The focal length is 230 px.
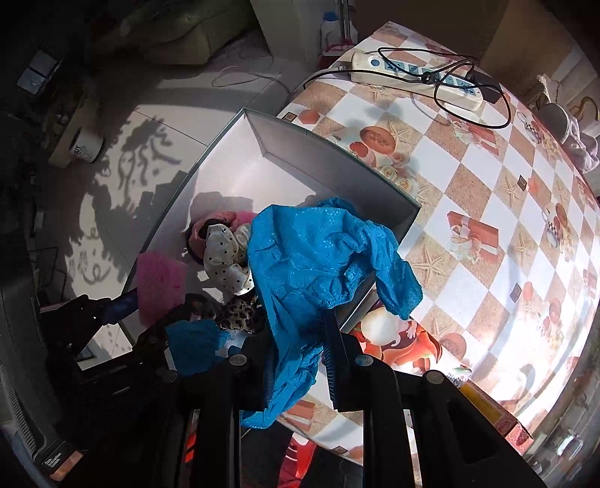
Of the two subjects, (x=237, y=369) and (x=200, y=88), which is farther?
(x=200, y=88)

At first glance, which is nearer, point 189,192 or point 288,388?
point 288,388

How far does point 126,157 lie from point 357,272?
5.393 ft

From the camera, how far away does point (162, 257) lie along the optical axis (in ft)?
0.520

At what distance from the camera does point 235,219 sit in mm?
266

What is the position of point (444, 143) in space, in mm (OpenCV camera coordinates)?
(207, -165, 262)

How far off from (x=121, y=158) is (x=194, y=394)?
1.707 meters

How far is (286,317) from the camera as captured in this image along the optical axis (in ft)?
0.313

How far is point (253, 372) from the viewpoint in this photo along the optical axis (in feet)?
0.248

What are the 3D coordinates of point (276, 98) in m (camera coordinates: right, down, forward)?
(-0.123, -0.754, 0.920)

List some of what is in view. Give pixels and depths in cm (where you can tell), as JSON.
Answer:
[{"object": "checked starfish-print cover", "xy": [488, 188], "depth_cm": 24.8}, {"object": "blue crinkled cloth", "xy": [319, 263], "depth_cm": 10.0}, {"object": "white power strip", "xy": [400, 80], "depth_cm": 25.6}, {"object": "orange carton", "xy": [488, 409]}]

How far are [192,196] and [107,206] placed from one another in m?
1.445

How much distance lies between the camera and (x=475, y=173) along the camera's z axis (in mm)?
252

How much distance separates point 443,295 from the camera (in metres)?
0.252

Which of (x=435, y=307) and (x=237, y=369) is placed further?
(x=435, y=307)

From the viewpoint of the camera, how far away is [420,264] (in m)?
0.260

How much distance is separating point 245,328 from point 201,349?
105mm

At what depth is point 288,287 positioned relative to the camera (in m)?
0.101
